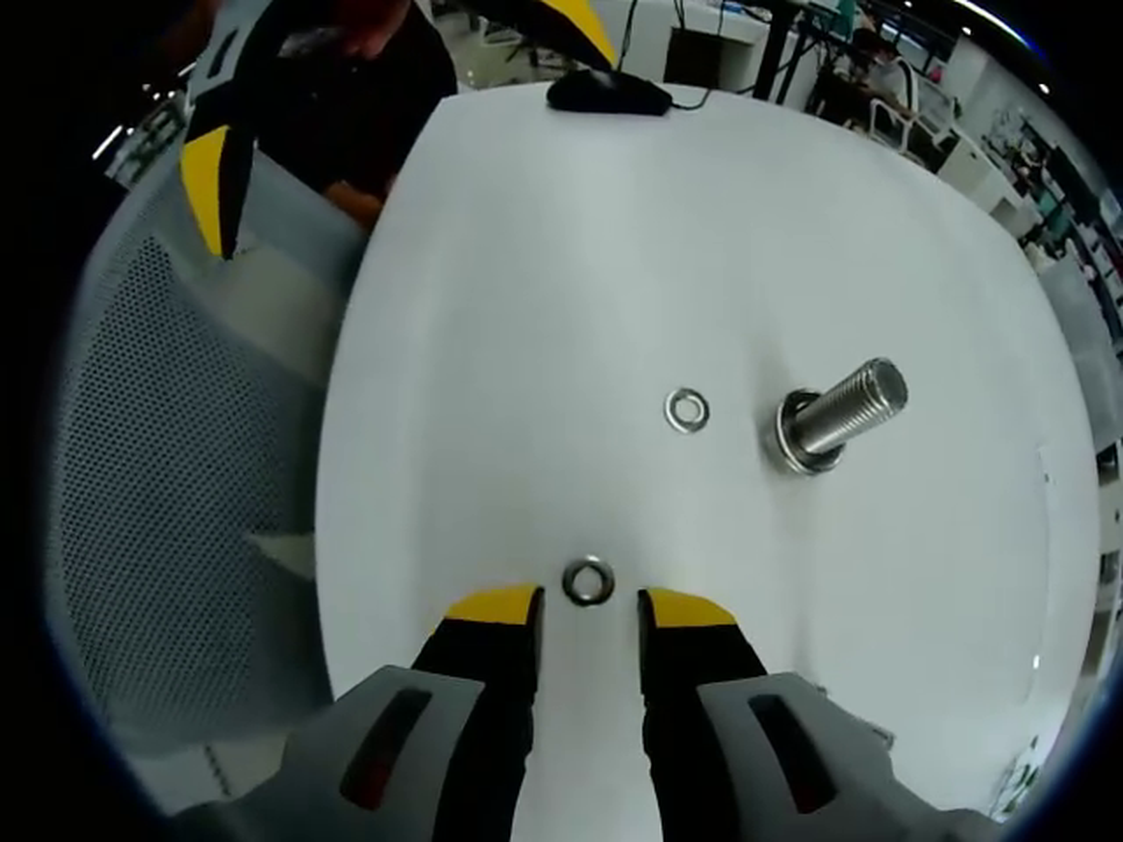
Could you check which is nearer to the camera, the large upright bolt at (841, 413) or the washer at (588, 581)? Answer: The large upright bolt sits closer.
